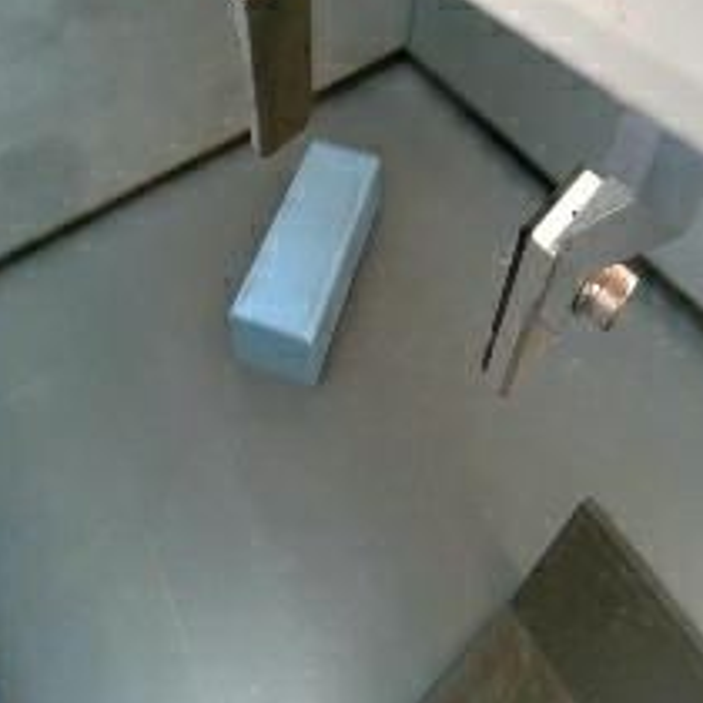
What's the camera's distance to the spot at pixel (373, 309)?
That's 26.3cm.

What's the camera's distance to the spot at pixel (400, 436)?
That's 22.9cm.

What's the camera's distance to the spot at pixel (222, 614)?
That's 19.5cm.

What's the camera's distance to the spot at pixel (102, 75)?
That's 28.6cm.

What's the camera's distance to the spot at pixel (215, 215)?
That's 29.7cm.

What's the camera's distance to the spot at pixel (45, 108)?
That's 27.6cm.

